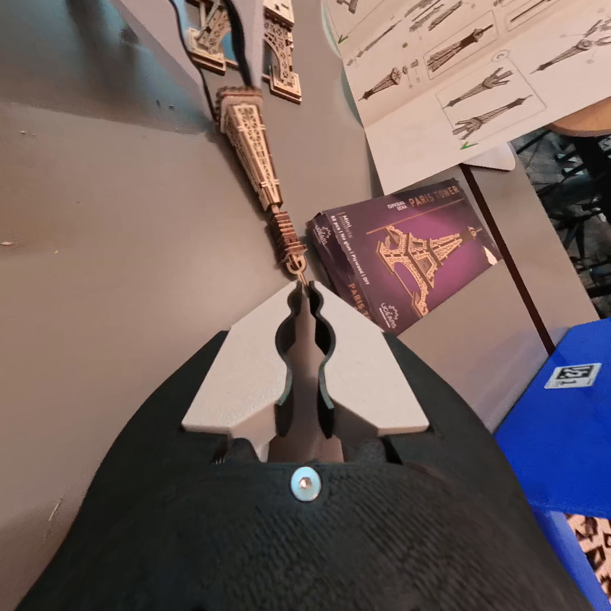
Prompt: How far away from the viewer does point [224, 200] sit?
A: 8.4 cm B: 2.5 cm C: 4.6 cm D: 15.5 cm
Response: D: 15.5 cm

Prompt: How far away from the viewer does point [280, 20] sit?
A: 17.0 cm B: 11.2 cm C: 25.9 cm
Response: A: 17.0 cm

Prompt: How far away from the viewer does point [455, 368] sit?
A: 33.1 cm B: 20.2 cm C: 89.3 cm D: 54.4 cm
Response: B: 20.2 cm

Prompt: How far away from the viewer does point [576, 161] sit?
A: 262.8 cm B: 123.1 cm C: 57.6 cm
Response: A: 262.8 cm

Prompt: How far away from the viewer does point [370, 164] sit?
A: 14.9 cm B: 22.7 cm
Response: B: 22.7 cm

